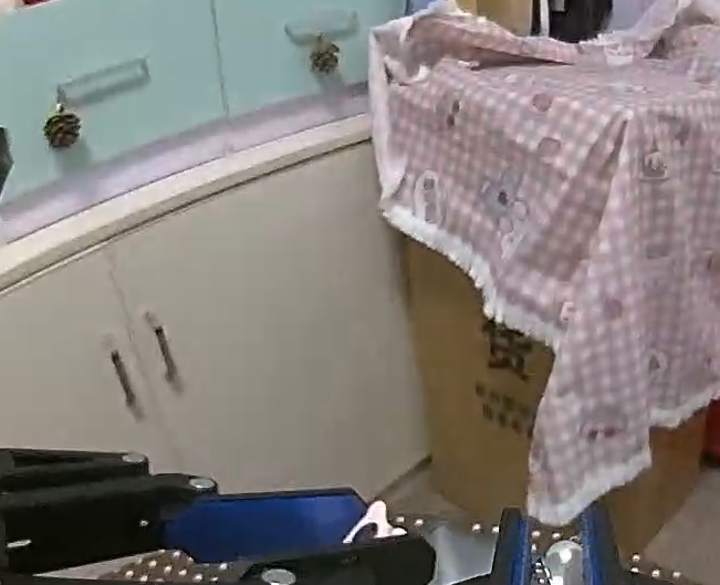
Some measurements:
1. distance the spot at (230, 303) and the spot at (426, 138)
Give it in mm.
377mm
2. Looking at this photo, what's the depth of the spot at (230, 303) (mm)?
1001mm
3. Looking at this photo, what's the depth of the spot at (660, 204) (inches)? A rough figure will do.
31in
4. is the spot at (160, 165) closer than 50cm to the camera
nope
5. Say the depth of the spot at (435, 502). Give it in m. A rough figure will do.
1.36m
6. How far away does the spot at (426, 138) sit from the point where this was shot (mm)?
1016mm
